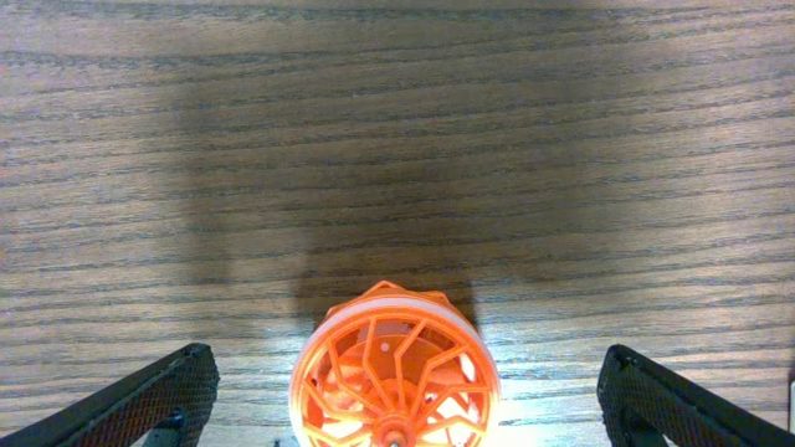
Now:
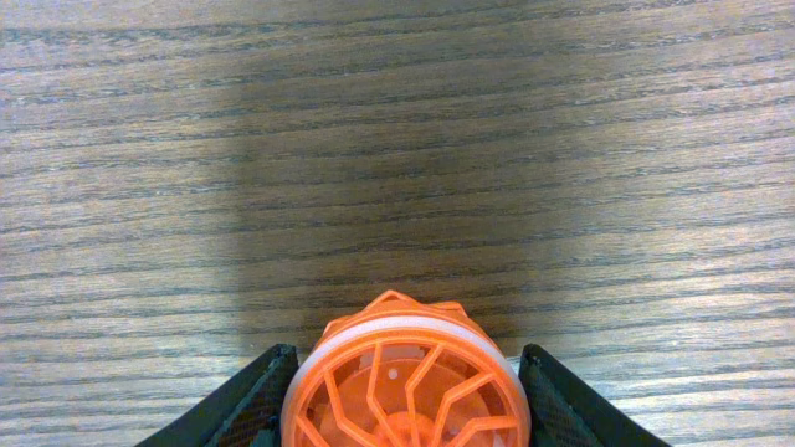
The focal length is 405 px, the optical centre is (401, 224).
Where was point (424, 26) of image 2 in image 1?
[421, 56]
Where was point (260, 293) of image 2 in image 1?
[277, 283]
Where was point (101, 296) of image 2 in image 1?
[138, 285]
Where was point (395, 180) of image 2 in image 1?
[396, 186]
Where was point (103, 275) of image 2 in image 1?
[141, 266]
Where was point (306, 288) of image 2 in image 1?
[317, 279]
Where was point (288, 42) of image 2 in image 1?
[306, 69]
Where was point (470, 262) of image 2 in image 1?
[459, 257]
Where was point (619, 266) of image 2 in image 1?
[588, 261]
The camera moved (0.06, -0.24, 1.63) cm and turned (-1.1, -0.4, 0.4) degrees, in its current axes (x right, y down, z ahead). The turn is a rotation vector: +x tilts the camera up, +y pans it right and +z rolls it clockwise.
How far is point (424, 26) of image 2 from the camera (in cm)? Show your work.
Match in image 1: (421, 56)
Lens distortion: small
With the camera's turn undone = (421, 56) rotated by (1.1, 0.4, -0.4) degrees = (423, 47)
Parallax in y = 47 - 26 = 21 px
Pixels from centre = 47 - 224 = -177 px
Depth = (focal length * move down - pixels from centre * move ahead) / parallax = (405 * (-0.24) - (-177) * 1.63) / 21 = (-97.2 - (-288.51)) / 21 = 191.31 / 21 = 9.1 cm
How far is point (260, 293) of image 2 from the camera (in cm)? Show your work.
Match in image 1: (277, 283)
Lens distortion: small
With the camera's turn undone = (277, 283) rotated by (1.1, 0.4, -0.4) degrees = (281, 276)
Parallax in x = 281 - 260 = 21 px
Pixels from centre = 281 - 401 = -120 px
Depth = (focal length * move right - pixels from centre * move ahead) / parallax = (405 * 0.06 - (-120) * 1.63) / 21 = (24.3 - (-195.6)) / 21 = 219.9 / 21 = 10.5 cm
